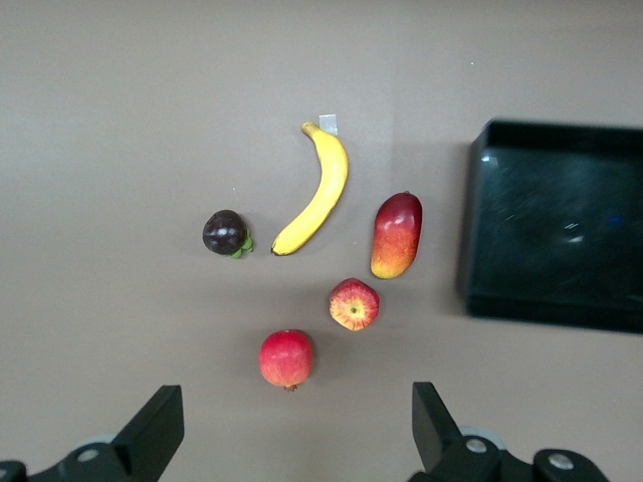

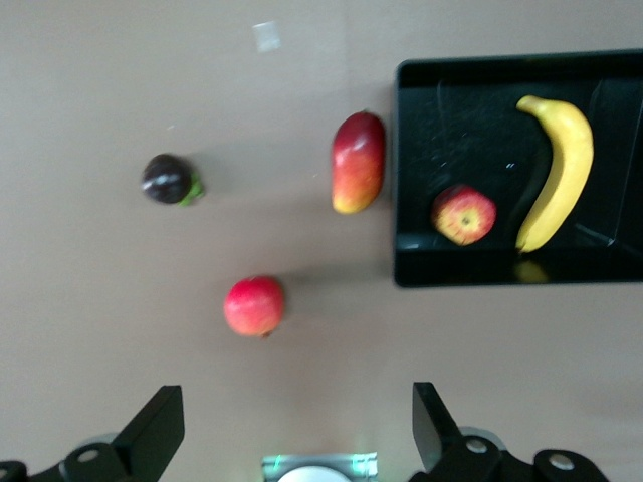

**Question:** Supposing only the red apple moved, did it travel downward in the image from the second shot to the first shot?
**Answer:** Yes.

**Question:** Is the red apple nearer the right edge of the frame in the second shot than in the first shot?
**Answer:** Yes.

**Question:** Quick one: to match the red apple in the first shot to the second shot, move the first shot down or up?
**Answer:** Up.

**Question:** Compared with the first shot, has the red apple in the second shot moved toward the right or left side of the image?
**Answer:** Right.

